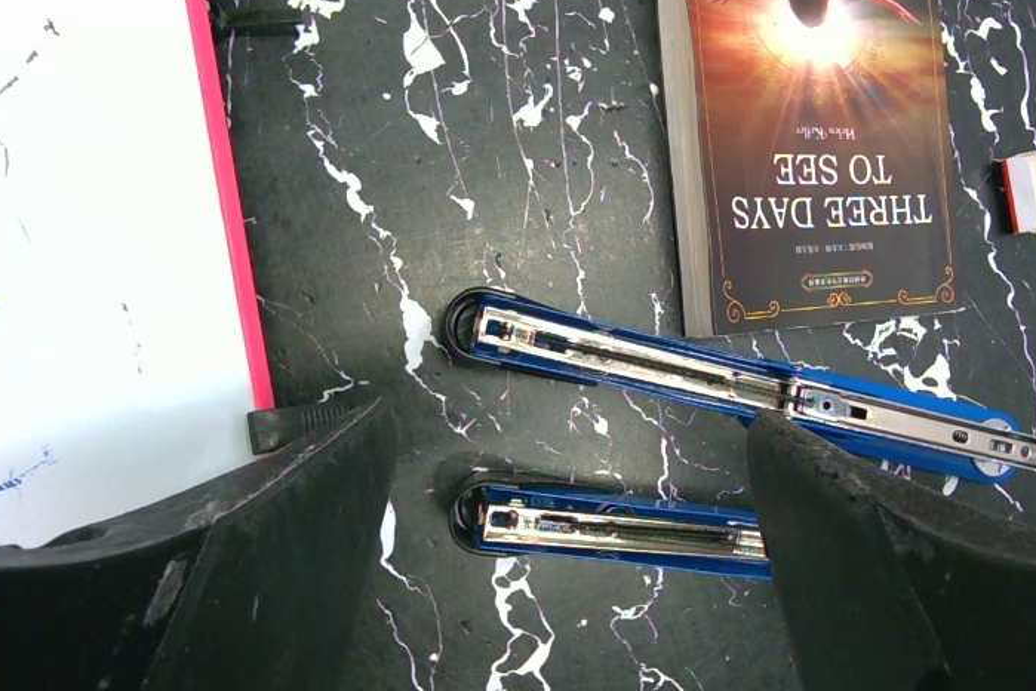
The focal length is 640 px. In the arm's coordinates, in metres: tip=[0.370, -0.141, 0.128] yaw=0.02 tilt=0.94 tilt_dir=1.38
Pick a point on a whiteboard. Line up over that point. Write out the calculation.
Whiteboard: at (105, 378)
Going straight down, the gripper lands at: (492, 393)
Error right in the picture ≈ -0.111 m
Error up in the picture ≈ 0.008 m
Picture right, in the arm's axes = (cos(yaw), sin(yaw)) = (cos(0.02), sin(0.02)) = (1.000, 0.020)
Picture up, in the arm's axes = (-sin(yaw), cos(yaw)) = (-0.020, 1.000)
Move = error right × picture right + error up × picture up = -0.111 × (1.000, 0.020) + 0.008 × (-0.020, 1.000) = (-0.111, 0.006) m
Goal = tip + move = (0.370, -0.141) + (-0.111, 0.006) = (0.259, -0.135) m
Distance to move = √((-0.111)² + 0.006²) = 0.111 m
Lined up already (within 0.02 m)? 0.111 ≥ 0.02, so no
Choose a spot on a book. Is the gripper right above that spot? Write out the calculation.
Book: at (804, 74)
Going straight down, the gripper lands at: (492, 393)
Error right in the picture ≈ 0.134 m
Error up in the picture ≈ 0.139 m
Picture right, in the arm's axes = (cos(yaw), sin(yaw)) = (cos(0.02), sin(0.02)) = (1.000, 0.020)
Picture up, in the arm's axes = (-sin(yaw), cos(yaw)) = (-0.020, 1.000)
Move = error right × picture right + error up × picture up = 0.134 × (1.000, 0.020) + 0.139 × (-0.020, 1.000) = (0.131, 0.142) m
Goal = tip + move = (0.370, -0.141) + (0.131, 0.142) = (0.501, 0.001) m
Distance to move = √(0.131² + 0.142²) = 0.193 m
Lined up (within 0.02 m)? 0.193 ≥ 0.02, so no
